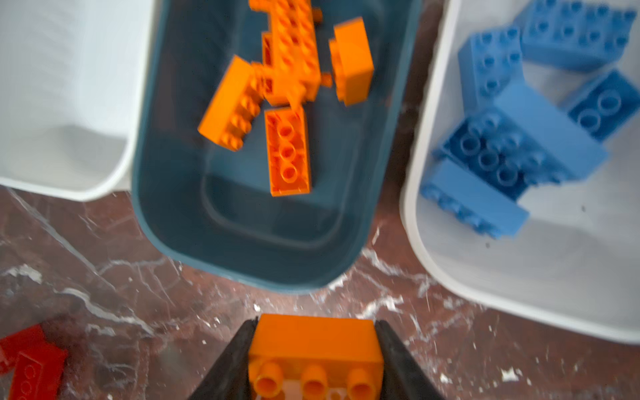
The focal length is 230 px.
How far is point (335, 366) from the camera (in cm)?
6.4
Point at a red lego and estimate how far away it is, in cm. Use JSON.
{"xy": [50, 356], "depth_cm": 23.1}
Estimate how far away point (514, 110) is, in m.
0.129
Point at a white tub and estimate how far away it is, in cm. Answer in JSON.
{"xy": [561, 275], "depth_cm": 16.7}
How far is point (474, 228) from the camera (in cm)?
17.2
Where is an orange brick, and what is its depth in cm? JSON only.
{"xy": [287, 142], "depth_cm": 18.6}
